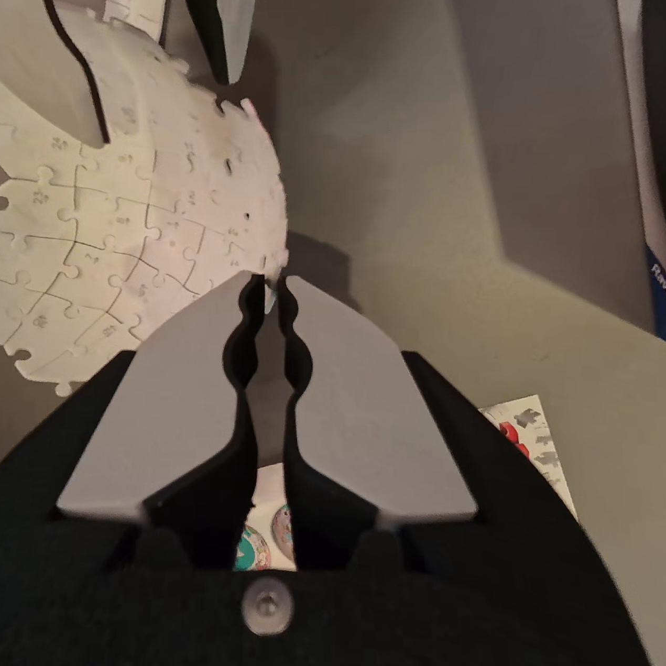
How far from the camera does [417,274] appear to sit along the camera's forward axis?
0.180 metres

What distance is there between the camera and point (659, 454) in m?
0.198

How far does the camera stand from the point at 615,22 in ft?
0.490

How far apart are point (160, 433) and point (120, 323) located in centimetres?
11.5

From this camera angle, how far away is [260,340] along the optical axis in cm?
19.4

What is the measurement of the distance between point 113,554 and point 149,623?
0.013 m

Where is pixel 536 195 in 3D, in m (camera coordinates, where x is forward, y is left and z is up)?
(0.168, -0.074, 0.052)

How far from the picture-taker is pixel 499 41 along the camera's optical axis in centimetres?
15.2

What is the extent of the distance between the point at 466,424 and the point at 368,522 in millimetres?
27

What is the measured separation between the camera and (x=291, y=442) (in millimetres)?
74

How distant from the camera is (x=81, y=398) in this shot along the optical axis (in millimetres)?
75

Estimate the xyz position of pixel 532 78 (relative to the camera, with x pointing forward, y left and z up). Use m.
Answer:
(0.156, -0.068, 0.089)

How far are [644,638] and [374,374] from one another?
23.4cm

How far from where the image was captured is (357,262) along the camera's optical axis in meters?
0.180

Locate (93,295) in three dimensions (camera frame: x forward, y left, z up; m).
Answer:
(0.164, 0.102, 0.016)

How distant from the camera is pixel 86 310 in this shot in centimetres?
16.2
